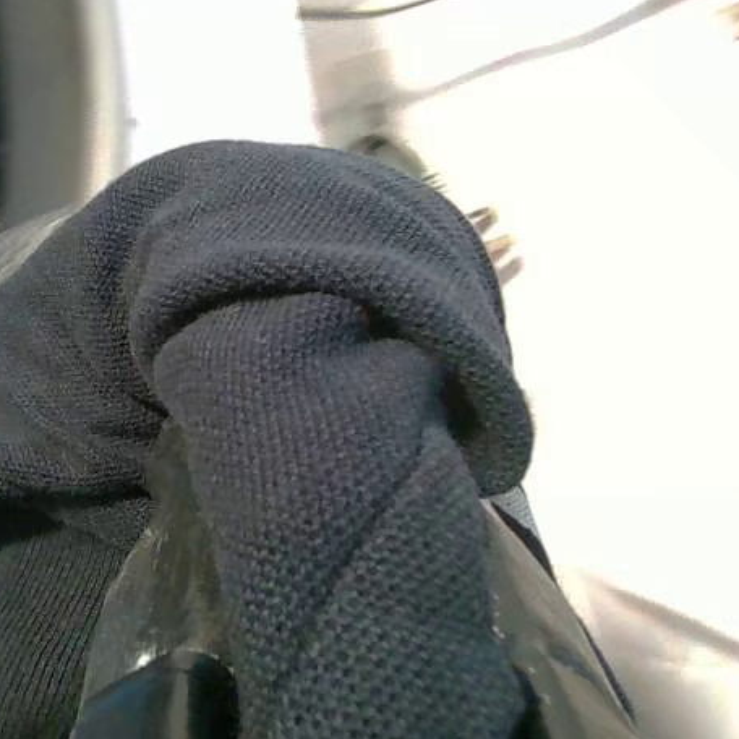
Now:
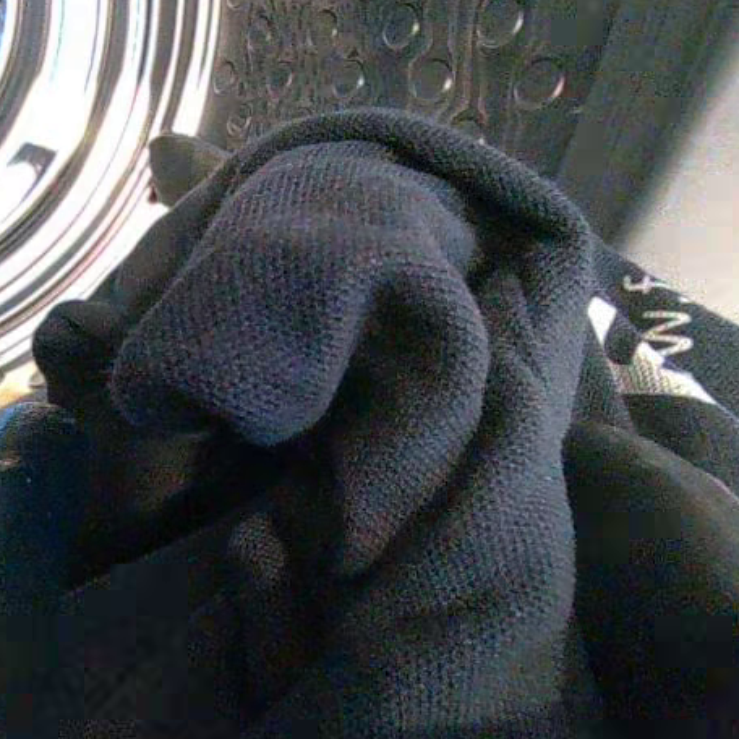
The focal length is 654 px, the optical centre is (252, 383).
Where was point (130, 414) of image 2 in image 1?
on the gripper
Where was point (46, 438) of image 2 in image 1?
on the gripper
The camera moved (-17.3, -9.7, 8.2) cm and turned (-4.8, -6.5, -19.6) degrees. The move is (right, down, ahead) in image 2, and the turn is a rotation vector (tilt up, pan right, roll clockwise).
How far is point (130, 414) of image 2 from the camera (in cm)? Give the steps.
In image 1: it moves with the camera, so can't triangulate
Depth ~ 7.0 cm
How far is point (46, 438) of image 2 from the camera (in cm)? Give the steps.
In image 1: it moves with the camera, so can't triangulate
Depth ~ 9.0 cm
